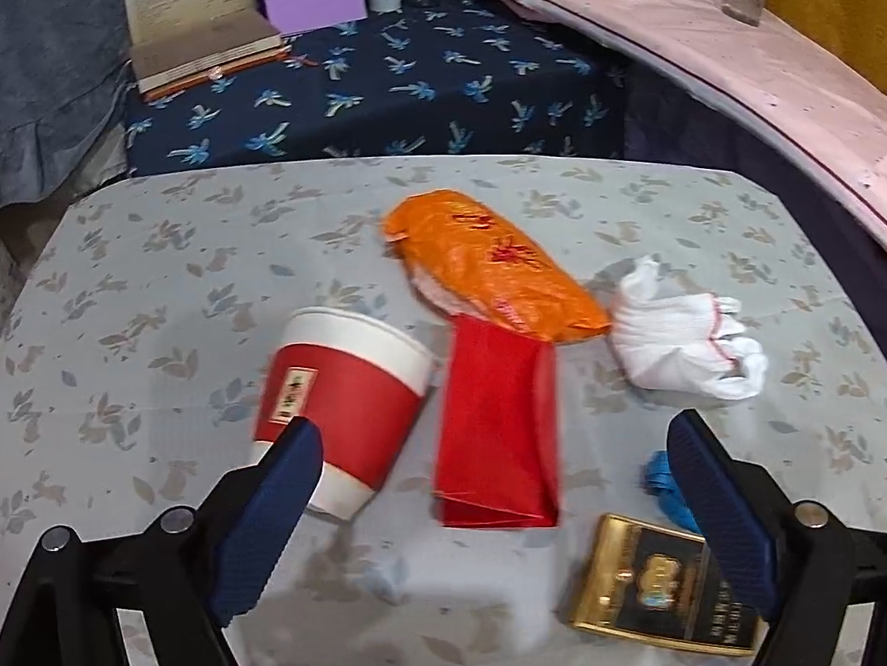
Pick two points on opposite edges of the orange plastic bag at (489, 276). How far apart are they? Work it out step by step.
Actual size ≈ 13.6 cm
Edge pixels: (395, 207), (577, 340)
Size in the image = √((577 - 395)² + (340 - 207)²) = 225 px
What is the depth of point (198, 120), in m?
0.457
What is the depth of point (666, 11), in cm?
76.4
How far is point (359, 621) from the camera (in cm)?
16.1
